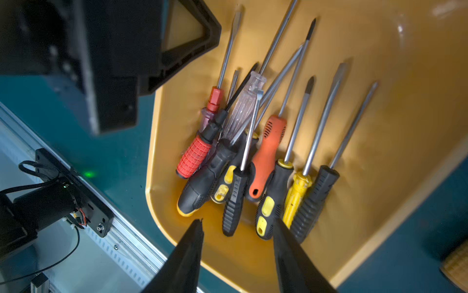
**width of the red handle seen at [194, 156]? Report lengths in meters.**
about 0.018 m

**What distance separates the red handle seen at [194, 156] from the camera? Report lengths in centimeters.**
about 15.3 cm

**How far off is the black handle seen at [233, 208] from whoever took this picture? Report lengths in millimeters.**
about 161 mm

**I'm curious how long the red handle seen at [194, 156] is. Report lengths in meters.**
about 0.040 m

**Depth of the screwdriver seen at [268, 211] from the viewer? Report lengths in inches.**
about 6.2 in

